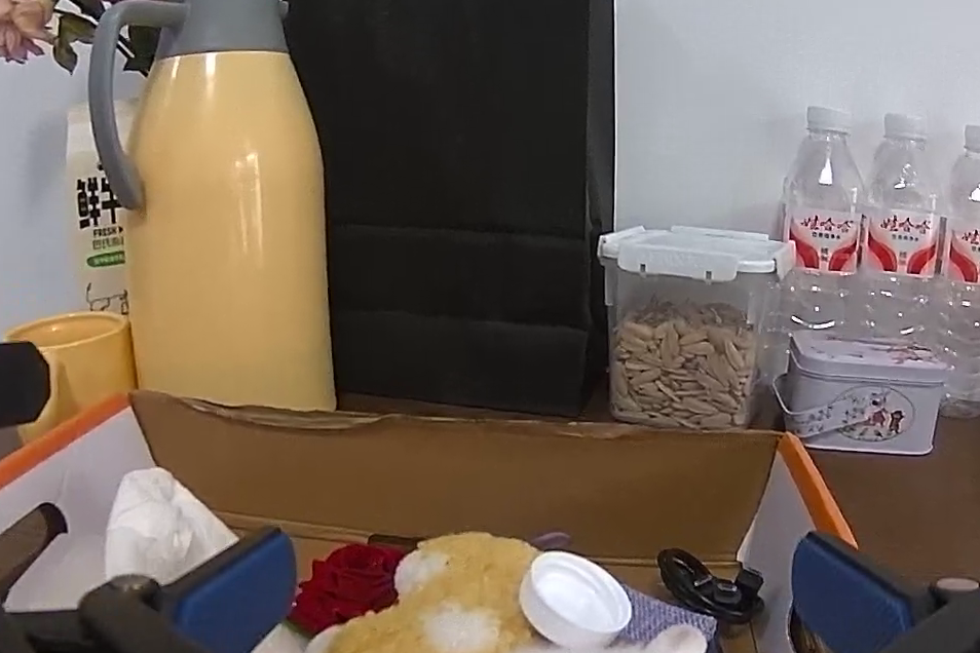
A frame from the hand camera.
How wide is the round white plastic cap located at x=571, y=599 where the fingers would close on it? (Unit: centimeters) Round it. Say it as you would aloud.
Three centimetres

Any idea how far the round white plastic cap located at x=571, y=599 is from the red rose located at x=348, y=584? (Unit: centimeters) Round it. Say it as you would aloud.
Ten centimetres

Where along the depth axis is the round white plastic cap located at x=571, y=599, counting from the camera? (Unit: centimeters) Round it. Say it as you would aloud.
Nineteen centimetres

